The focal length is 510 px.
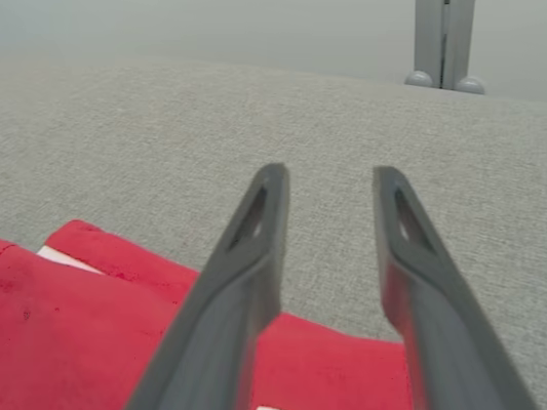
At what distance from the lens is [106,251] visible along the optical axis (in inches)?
9.94

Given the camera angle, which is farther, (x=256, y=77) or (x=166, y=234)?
(x=256, y=77)

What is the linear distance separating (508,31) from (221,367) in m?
0.667

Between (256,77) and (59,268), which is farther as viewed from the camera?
(256,77)

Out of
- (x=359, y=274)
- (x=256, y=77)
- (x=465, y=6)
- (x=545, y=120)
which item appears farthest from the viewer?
(x=465, y=6)

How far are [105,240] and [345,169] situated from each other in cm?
14.3

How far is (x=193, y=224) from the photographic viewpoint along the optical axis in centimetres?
29.2

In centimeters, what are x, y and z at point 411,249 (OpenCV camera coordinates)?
(2.2, 0.7, 7.9)

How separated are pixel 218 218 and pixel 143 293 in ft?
0.284

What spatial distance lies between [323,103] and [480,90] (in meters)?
0.375

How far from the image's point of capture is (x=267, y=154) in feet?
1.103

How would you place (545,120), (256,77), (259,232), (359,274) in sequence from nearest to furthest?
(259,232) < (359,274) < (545,120) < (256,77)

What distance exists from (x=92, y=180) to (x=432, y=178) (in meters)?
0.217

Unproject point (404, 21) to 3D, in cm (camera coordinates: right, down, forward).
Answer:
(18.1, -25.0, 65.7)

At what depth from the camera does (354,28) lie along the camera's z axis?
2.281 feet

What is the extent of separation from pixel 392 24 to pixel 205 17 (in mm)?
311

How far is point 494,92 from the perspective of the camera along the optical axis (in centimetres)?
66.4

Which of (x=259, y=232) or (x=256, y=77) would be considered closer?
(x=259, y=232)

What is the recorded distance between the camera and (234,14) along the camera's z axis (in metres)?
0.774

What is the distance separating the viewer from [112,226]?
303 millimetres

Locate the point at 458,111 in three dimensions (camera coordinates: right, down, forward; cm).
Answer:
(14.0, -7.0, 36.6)

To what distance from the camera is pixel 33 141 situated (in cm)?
39.4

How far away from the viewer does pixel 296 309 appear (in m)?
0.239
